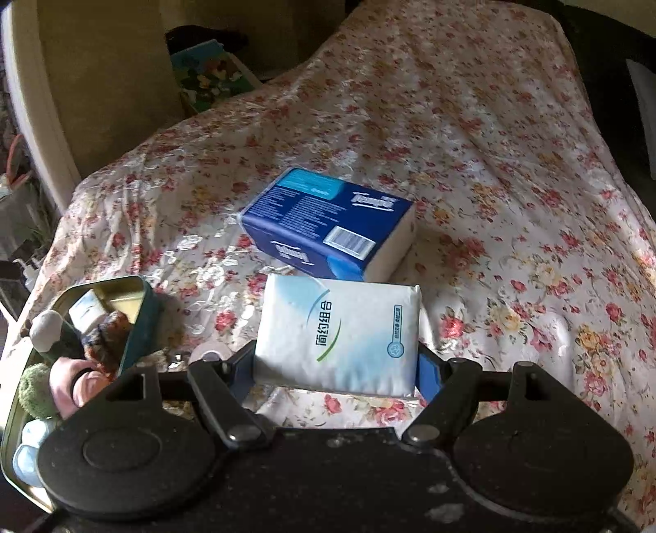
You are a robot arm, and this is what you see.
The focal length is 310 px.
Prompt: I'm curious, is the small white packet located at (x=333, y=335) wider than 2 centimetres? (yes/no)
Response: yes

Prompt: How do I get the small white packet located at (x=333, y=335) to the location of the blue Tempo tissue box located at (x=331, y=228)? Answer in camera directions: left/right, up/down, forward/back. (in centimetres) Use signs: + is left and down and forward.
Response: 0.3, -6.2, 14.8

